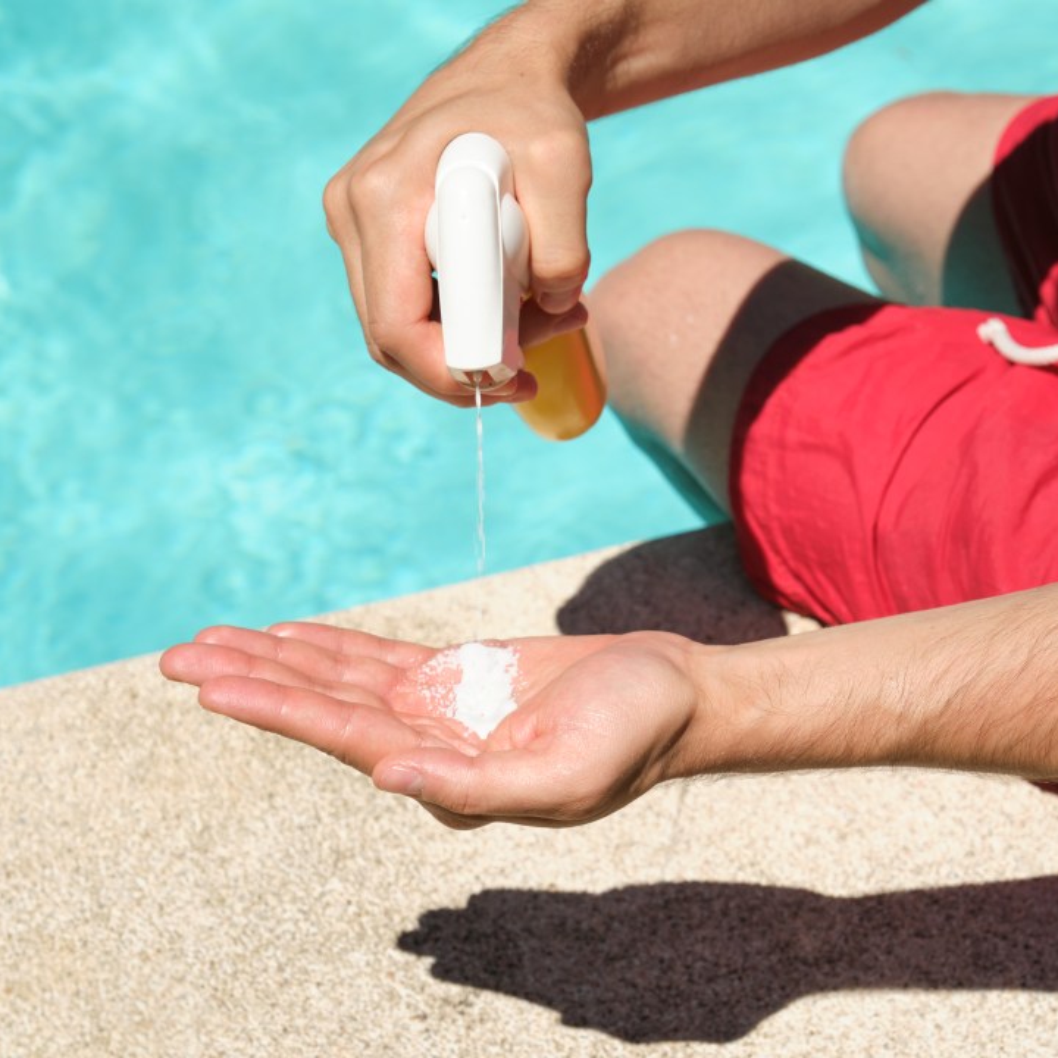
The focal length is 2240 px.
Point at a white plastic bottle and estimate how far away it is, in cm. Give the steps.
Position in the image: (498, 293)
Edge pixels: (444, 150), (559, 438)
Apparent size = √((559 - 444)² + (438 - 150)²) = 310 px
Real size ≈ 10.5 cm
Distance = focal length × real size / apparent size = 2240 × 10.5 / 310 = 75.9 cm
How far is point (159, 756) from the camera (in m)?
0.93
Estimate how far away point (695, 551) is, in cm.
104.5
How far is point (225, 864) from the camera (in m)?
0.89
